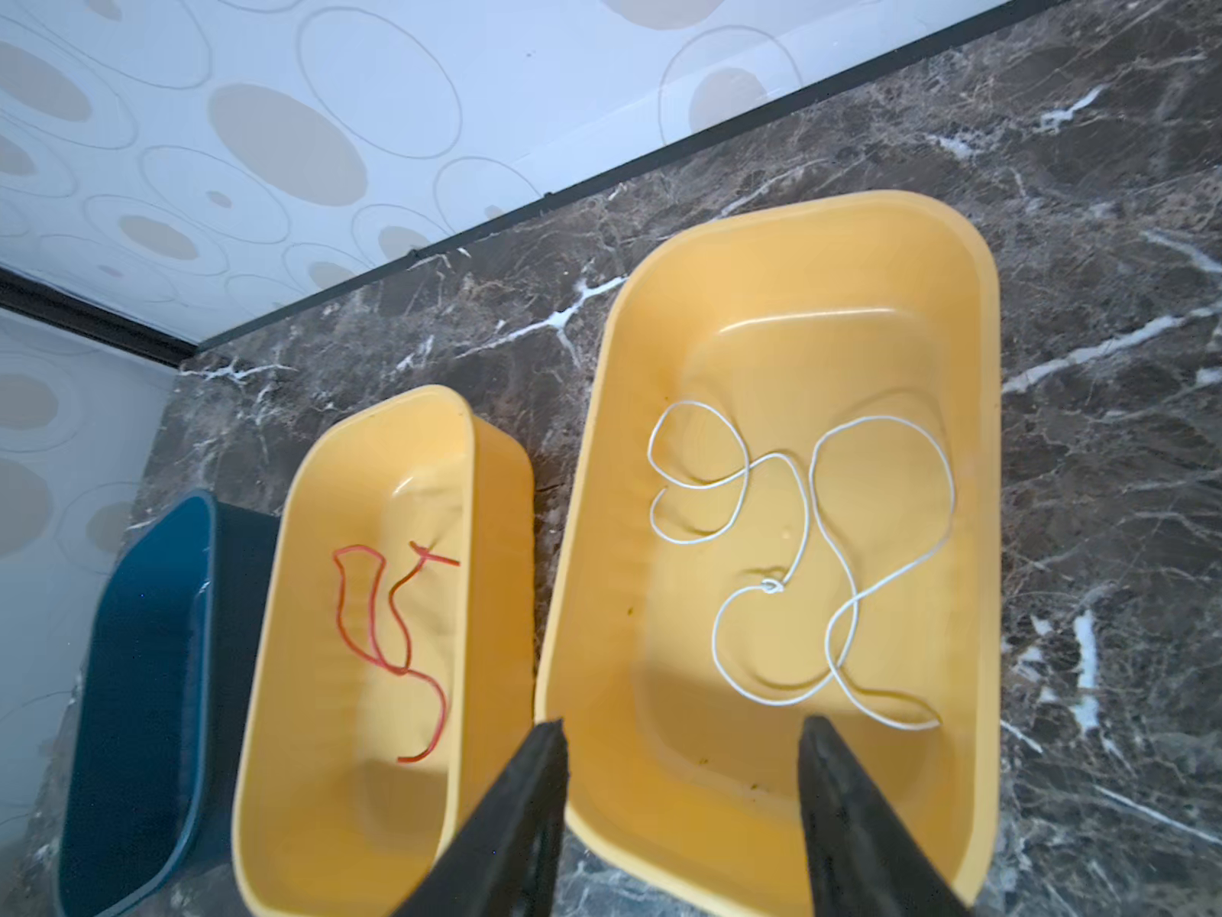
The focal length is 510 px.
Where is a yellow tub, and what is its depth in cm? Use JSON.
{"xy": [806, 316], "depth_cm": 26.6}
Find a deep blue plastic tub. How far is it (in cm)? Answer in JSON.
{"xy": [180, 613], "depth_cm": 44.3}
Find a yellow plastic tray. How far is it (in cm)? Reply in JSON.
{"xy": [348, 819], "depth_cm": 30.1}
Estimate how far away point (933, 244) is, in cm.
19.7
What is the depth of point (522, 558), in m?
0.291
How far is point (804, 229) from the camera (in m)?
0.222
